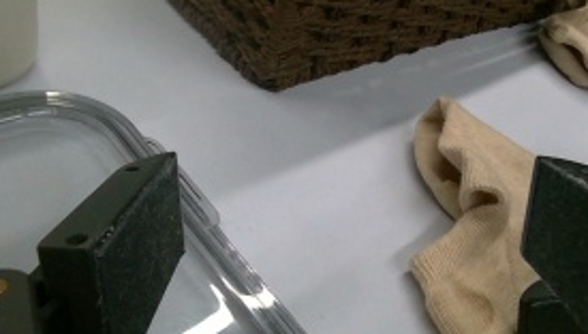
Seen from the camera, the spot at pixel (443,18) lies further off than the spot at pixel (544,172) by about 173 millimeters.
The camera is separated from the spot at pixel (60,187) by 144 millimeters.
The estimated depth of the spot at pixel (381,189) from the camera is 186 millimeters.
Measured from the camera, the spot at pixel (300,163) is 183 millimeters away.
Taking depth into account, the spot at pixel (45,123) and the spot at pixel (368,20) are 145 millimeters apart.
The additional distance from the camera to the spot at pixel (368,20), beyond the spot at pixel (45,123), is 63 millimeters.
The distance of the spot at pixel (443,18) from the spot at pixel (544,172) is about 196 millimeters.
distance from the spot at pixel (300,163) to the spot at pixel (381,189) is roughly 34 millimeters
